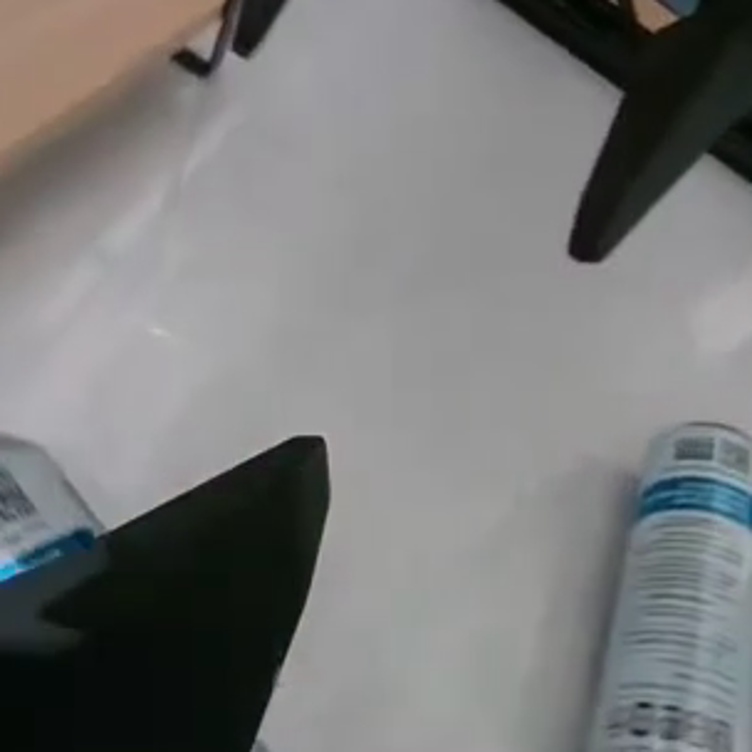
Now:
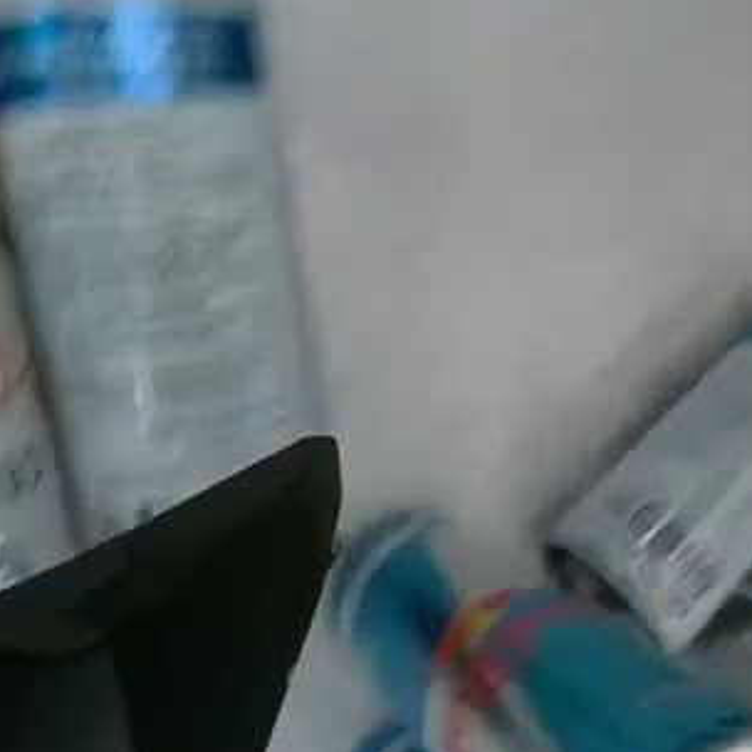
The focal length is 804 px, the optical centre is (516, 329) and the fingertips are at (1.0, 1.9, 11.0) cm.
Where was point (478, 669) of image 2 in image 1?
out of view
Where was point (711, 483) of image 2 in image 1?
[678, 653]
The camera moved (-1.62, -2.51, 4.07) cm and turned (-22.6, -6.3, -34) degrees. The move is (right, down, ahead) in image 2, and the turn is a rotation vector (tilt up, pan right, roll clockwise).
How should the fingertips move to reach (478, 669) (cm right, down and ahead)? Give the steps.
In image 1: out of view, so can't triangulate
Estimated depth ≈ 18.5 cm
Right of the camera = (x − centre x) × depth ÷ focal length = (478 − 516) × 18.5 ÷ 804 = -0.9 cm
Down from the camera = (y − centre y) × depth ÷ focal length = (669 − 329) × 18.5 ÷ 804 = 7.8 cm
Offset = (right, down, depth) − fingertips = (-0.9, 7.8, 18.5) − (1.0, 1.9, 11.0) = (-1.9, 5.9, 7.5) cm
Would the fingertips close on that exact spot? no
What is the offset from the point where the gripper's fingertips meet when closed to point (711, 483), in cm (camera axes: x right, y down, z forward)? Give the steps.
In image 1: (678, 653)
Lens distortion: small
Without the rotation = (678, 653) rotated by (22.6, 6.3, 34) degrees = (641, 395)
Shift in y = 395 − 483 = -88 px
Pixels from centre = 395 − 329 = 66 px
Depth = (focal length × move down − pixels from centre × move ahead) ÷ shift = (804 × (-2.51) − 66 × 4.07) ÷ (-88) = (-2018.04 − 268.62) ÷ (-88) = -2286.66 ÷ (-88) = 26.0 cm
Right of the camera = (x − centre x) × depth ÷ focal length = (711 − 516) × 26.0 ÷ 804 = 6.3 cm
Down from the camera = (y − centre y) × depth ÷ focal length = (483 − 329) × 26.0 ÷ 804 = 5.0 cm
Offset = (right, down, depth) − fingertips = (6.3, 5.0, 26.0) − (1.0, 1.9, 11.0) = (5.3, 3.1, 15.0) cm
Would the fingertips close on that exact spot? no
